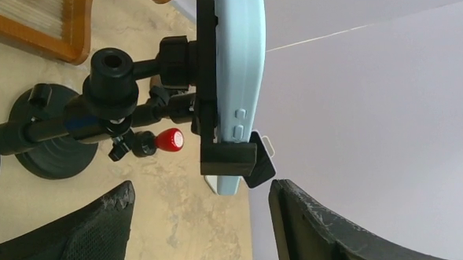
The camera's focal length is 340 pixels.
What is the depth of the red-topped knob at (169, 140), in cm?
51.0
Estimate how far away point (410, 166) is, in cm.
79.7
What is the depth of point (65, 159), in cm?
38.9
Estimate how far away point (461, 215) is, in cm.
73.6
